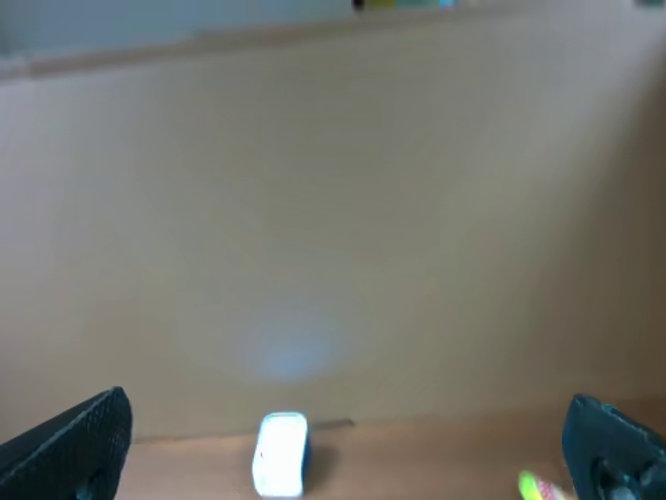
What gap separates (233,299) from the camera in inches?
33.96

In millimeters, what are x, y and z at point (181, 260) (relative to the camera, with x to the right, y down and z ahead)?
(-280, 19, 839)

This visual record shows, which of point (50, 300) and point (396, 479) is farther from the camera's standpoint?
point (50, 300)

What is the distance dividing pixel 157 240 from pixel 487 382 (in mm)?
699

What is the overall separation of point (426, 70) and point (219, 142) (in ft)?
1.168

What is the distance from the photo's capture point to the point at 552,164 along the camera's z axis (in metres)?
0.742

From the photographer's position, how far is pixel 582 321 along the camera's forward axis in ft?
2.772

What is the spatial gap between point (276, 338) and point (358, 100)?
1.542ft

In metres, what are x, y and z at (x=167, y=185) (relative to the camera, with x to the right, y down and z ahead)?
(-0.287, -0.112, 0.790)

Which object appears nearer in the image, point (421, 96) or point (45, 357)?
point (421, 96)

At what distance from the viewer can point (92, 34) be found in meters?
0.769

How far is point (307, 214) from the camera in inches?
31.30

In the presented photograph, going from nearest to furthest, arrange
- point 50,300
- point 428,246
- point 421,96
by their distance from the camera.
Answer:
point 421,96
point 428,246
point 50,300

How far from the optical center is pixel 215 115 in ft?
2.438

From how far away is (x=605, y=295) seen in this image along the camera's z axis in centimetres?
82.3

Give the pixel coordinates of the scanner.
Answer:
[279, 454]

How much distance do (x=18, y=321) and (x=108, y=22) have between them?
0.596 meters

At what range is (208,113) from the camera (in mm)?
742
